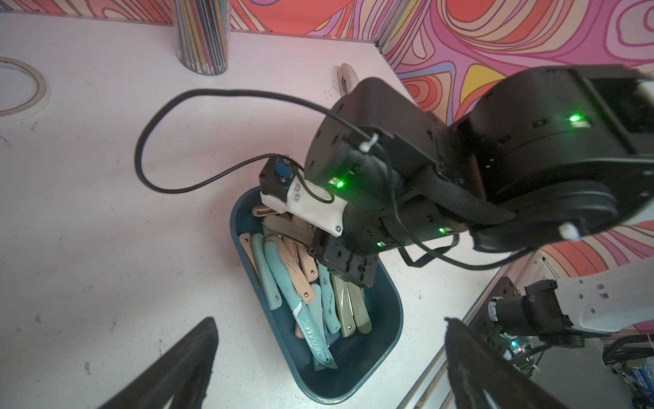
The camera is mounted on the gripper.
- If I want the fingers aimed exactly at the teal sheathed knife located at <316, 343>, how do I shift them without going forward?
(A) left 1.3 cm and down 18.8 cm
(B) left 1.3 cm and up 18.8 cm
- A
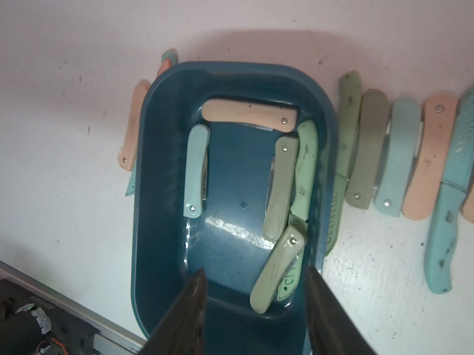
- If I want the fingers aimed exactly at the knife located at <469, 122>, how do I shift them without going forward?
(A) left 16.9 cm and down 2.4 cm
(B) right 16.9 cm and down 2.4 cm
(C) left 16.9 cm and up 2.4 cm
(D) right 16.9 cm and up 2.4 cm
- D
